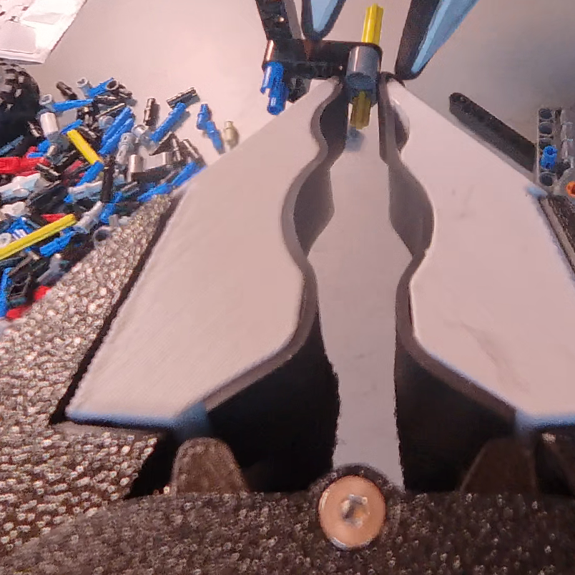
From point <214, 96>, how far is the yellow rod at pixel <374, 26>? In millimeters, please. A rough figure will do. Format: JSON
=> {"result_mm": 173}
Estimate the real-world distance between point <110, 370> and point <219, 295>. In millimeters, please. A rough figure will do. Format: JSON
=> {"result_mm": 16}
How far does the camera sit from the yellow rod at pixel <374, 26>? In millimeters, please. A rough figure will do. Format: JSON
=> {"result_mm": 141}
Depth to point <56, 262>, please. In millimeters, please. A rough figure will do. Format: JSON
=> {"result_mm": 271}
